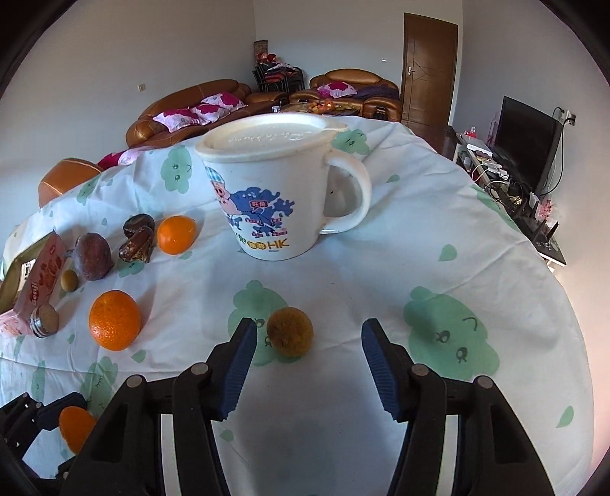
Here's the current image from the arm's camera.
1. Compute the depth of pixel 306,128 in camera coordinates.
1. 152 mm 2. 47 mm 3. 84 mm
1
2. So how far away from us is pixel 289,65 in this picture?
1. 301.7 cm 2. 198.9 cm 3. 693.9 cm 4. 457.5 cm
1
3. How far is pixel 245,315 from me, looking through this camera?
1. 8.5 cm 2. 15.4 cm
2
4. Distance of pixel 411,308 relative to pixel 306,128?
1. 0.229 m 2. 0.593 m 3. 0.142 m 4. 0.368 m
3
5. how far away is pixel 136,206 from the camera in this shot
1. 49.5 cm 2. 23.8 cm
2
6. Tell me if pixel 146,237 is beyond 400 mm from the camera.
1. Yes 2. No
2
